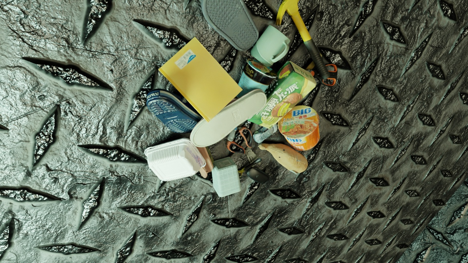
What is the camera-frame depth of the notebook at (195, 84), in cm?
96.7
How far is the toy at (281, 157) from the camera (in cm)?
128.1
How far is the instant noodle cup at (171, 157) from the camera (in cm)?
107.3
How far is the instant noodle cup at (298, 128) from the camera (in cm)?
125.4
